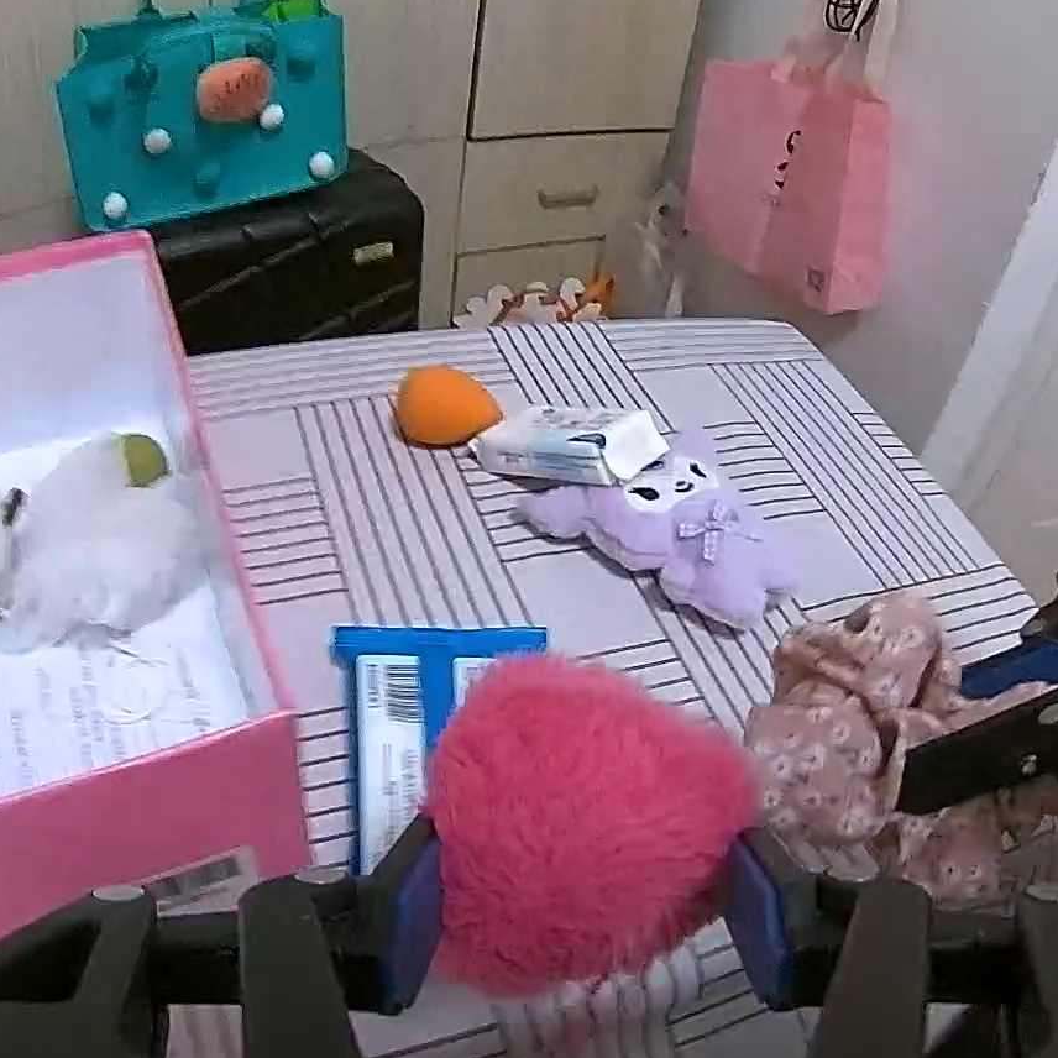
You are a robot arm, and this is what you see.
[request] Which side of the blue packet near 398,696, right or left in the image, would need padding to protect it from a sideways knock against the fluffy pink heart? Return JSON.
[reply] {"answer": "right"}
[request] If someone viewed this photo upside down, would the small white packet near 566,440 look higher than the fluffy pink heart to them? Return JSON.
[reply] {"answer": "no"}
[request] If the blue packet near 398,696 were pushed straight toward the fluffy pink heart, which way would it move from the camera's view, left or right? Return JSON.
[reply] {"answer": "right"}
